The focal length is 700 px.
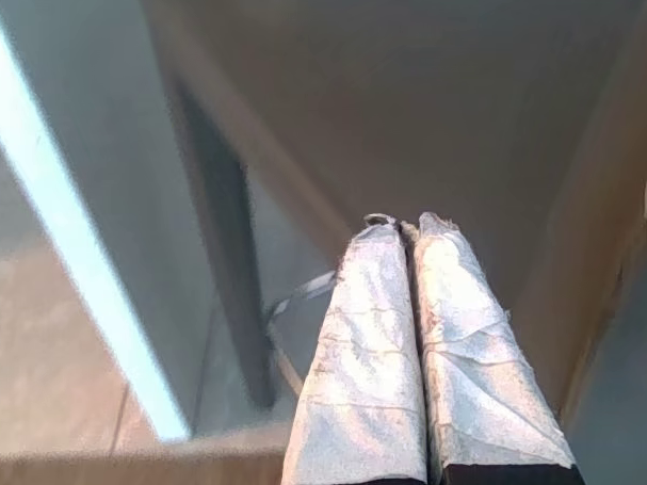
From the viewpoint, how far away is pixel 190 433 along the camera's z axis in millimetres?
865

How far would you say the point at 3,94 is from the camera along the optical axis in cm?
49.3

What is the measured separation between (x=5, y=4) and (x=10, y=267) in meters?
0.73

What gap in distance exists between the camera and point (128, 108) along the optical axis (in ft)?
2.24

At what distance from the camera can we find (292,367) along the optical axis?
930 mm

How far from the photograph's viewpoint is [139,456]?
33.86 inches

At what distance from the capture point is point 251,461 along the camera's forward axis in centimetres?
84.8

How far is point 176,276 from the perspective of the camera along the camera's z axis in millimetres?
831

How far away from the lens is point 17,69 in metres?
0.48

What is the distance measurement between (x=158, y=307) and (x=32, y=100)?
31.3 centimetres

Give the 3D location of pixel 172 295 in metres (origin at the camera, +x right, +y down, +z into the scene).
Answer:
(-0.173, 0.063, 0.808)

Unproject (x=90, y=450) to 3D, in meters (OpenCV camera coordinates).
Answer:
(-0.293, 0.263, 0.871)

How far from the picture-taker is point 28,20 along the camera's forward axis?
0.49 meters

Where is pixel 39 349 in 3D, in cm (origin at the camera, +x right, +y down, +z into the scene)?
(-39.9, 15.2, 98.6)
